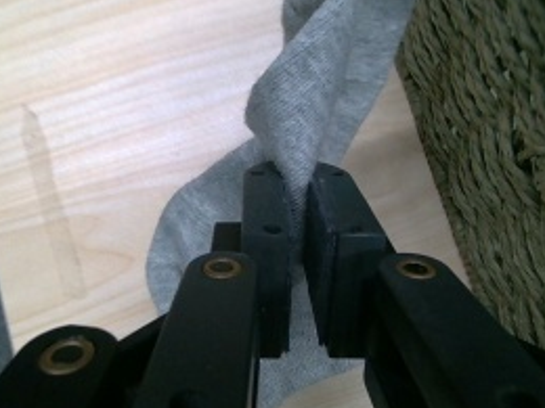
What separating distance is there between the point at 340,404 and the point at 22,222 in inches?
6.07

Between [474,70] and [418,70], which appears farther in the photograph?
[418,70]

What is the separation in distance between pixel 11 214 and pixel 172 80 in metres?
0.09

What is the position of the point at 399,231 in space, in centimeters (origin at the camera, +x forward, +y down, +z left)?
(18.8, 1.1, -5.2)

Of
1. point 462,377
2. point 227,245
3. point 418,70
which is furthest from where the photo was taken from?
point 418,70

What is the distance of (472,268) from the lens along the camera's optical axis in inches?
6.98

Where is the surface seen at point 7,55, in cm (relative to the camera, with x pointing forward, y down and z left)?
(20.5, -6.9, 12.2)

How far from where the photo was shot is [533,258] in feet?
0.44

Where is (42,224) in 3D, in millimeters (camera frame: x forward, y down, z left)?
(194, 9, 100)

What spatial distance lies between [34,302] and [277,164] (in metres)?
0.14

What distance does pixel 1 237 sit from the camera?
19.5cm

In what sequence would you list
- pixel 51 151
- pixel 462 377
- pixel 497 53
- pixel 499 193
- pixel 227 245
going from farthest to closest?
pixel 51 151 > pixel 499 193 > pixel 497 53 > pixel 227 245 > pixel 462 377

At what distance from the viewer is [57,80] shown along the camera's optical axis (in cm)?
20.3

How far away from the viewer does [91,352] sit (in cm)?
6.1

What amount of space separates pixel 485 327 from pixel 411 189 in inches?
5.19

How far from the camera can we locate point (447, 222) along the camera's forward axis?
0.615ft

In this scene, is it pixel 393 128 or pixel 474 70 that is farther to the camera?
pixel 393 128

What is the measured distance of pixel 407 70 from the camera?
7.29 inches

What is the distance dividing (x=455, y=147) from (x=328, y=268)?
0.335ft

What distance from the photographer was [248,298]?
0.228 feet

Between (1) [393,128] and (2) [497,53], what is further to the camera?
(1) [393,128]

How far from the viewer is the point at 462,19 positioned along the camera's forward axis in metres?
0.13
